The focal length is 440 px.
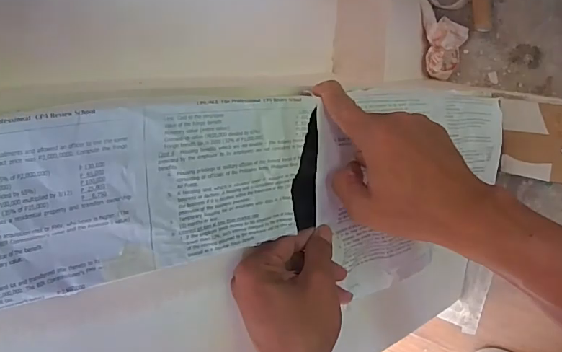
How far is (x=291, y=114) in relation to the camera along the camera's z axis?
321 millimetres

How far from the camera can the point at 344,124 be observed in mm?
314

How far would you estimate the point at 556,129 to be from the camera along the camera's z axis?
1.539 feet

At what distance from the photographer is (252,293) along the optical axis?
0.999 ft

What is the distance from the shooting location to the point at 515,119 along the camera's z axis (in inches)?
20.20

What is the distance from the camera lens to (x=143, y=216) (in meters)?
0.260

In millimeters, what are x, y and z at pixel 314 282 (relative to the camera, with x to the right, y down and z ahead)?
(22, 74, 304)

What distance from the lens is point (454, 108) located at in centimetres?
45.8

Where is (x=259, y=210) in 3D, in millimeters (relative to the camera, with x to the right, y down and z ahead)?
(-16, 24, 318)

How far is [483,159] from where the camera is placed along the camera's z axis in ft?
1.701

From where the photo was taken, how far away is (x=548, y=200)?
1.759 feet
